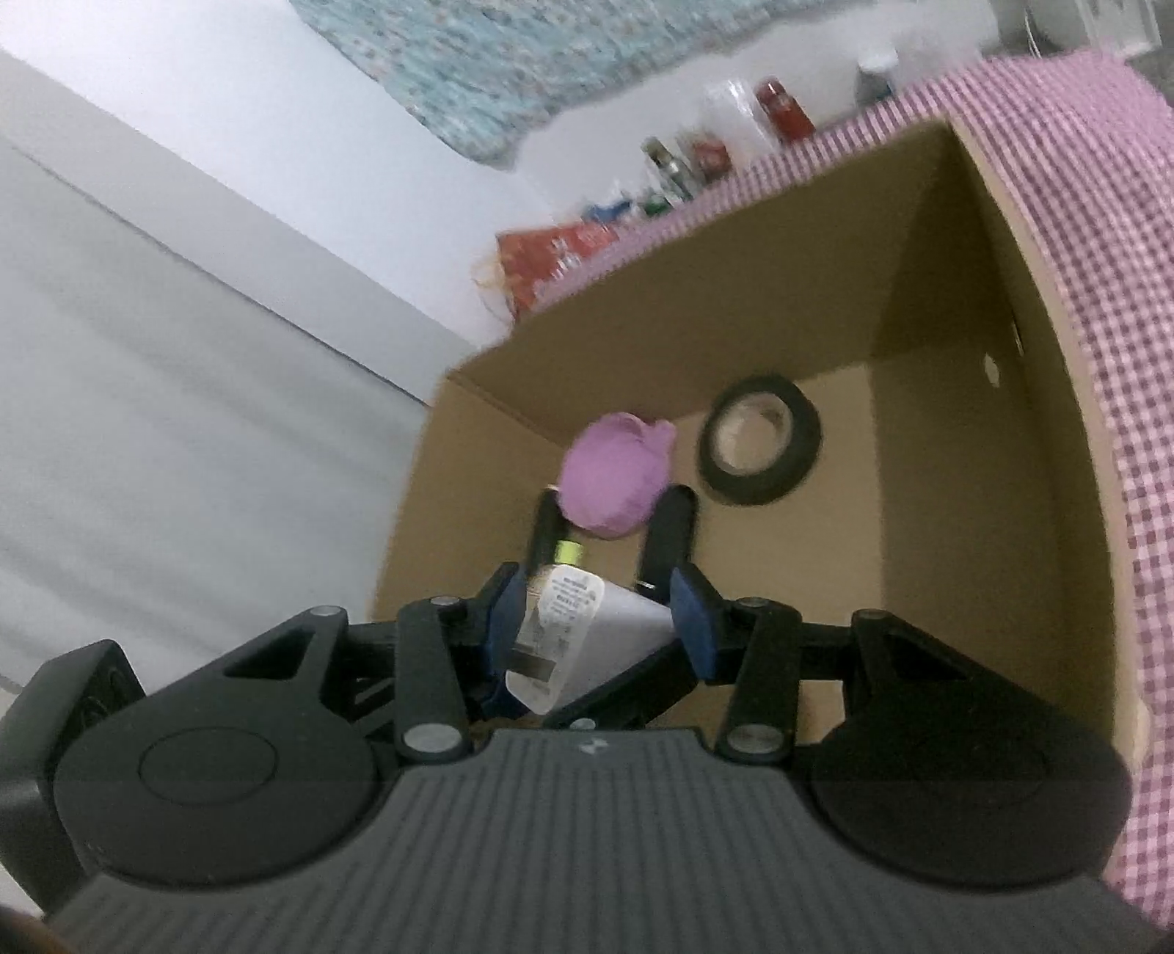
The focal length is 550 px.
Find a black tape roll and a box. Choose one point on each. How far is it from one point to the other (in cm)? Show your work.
Black tape roll: at (760, 439), depth ≈ 27.5 cm
Box: at (960, 501), depth ≈ 19.2 cm
Gap across the image ≈ 7.3 cm
Depth gap = 27.5 - 19.2 = 8.3 cm
Total distance = sqrt(gap across the image^2 + depth gap^2) = sqrt(7.3^2 + 8.3^2) = 11.1 cm
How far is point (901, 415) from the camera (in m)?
0.228
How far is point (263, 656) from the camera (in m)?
0.071
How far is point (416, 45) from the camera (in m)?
1.029
